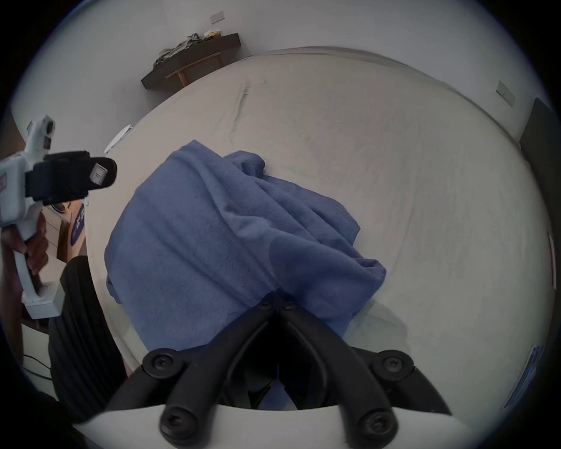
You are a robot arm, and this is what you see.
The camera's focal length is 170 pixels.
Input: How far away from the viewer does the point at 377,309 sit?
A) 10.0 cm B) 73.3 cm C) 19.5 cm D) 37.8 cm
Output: A
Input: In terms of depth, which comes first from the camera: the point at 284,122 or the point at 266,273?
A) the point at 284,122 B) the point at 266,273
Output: B
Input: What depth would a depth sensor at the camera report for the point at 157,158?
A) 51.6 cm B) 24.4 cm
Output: B
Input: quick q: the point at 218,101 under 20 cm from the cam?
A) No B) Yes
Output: A
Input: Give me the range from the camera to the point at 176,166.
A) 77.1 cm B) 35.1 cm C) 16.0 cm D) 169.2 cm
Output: C
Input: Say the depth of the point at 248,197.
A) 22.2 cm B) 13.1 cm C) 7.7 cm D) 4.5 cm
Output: B
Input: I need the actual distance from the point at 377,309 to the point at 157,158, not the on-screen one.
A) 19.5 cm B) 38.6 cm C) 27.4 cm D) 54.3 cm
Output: B
